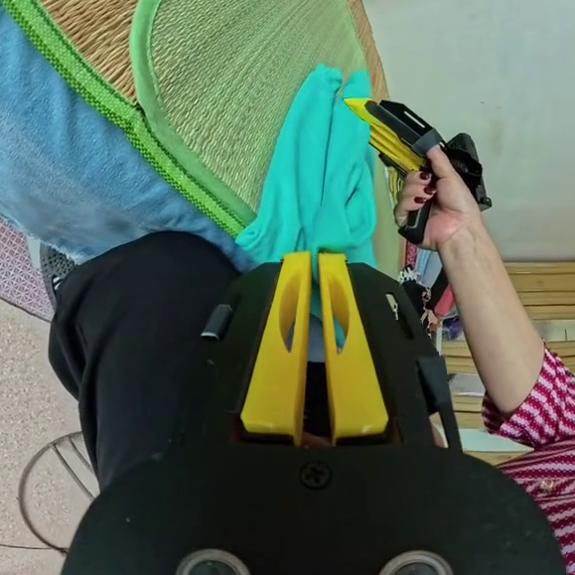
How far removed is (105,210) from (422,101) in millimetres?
1139

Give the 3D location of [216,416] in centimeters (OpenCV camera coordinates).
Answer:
(-1.8, 3.3, 6.6)

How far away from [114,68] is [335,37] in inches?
18.86

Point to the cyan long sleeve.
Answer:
[322,178]

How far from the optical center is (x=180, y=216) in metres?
0.18

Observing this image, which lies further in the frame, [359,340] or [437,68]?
[437,68]

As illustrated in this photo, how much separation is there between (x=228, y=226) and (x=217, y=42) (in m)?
0.15

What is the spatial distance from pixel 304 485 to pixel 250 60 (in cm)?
28.5

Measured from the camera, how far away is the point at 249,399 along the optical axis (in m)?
0.07

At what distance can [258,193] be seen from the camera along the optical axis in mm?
213

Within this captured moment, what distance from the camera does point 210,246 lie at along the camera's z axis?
21.3 centimetres

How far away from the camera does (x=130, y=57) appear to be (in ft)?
0.34

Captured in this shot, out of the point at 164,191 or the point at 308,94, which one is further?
the point at 308,94

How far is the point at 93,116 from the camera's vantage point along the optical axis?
10.5 centimetres

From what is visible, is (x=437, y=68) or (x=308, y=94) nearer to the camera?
(x=308, y=94)

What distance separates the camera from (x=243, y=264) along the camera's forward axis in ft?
0.76

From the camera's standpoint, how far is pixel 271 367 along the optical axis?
7.7 cm

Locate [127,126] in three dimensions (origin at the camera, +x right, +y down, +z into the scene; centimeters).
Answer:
(-8.3, -7.8, 11.4)
